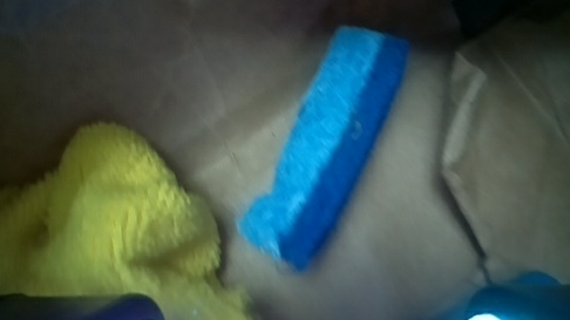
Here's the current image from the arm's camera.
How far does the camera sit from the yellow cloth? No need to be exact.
79 millimetres
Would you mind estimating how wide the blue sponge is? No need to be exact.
21 millimetres
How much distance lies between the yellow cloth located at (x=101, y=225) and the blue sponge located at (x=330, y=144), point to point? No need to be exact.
55 millimetres
